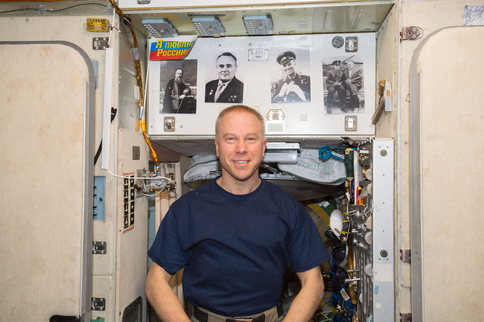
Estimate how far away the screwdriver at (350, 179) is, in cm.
114.0
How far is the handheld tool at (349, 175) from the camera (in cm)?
114.0
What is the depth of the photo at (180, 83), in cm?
126.9
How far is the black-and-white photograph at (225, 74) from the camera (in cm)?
125.4
